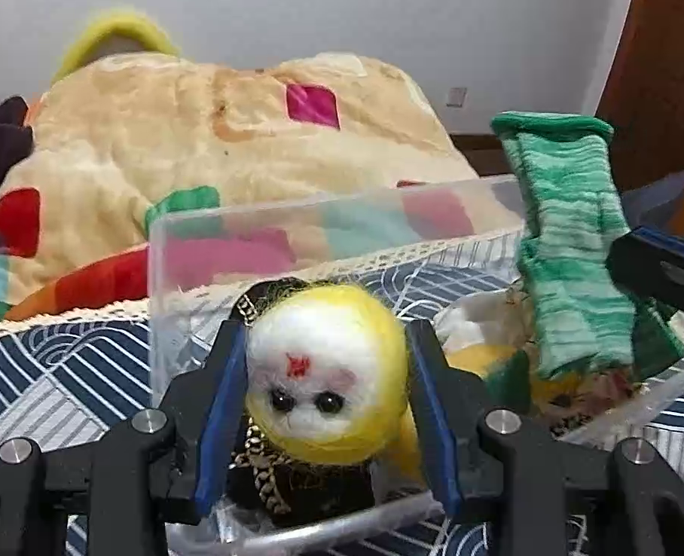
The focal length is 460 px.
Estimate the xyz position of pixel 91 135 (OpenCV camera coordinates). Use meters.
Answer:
(-0.342, -0.186, 0.543)

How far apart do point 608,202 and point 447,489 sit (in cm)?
12.3

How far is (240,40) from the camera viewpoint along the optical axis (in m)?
1.279

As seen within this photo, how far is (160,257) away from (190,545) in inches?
4.89

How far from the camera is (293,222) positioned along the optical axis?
23.9 cm

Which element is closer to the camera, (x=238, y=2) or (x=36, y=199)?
(x=36, y=199)

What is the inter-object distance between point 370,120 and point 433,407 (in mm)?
668

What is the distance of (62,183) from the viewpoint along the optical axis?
475 mm

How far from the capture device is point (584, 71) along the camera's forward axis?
1.871 meters

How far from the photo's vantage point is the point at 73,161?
503 millimetres

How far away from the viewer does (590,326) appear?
13.0 cm

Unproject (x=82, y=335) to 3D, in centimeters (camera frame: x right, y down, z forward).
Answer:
(-15.6, 3.9, 24.8)

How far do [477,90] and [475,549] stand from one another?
1863 mm

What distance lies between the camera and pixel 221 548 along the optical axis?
0.120 meters

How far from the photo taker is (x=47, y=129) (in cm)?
53.3

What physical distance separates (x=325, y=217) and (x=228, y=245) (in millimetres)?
53

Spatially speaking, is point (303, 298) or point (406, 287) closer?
point (303, 298)

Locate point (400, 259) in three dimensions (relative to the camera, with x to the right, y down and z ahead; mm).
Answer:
(38, -12, 297)

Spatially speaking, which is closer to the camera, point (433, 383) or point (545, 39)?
point (433, 383)

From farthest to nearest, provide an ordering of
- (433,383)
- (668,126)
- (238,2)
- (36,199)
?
(668,126), (238,2), (36,199), (433,383)

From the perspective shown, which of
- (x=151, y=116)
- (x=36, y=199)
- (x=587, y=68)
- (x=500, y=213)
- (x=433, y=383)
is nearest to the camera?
(x=433, y=383)

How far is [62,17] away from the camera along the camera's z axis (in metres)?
1.003

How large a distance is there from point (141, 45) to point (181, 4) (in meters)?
0.172
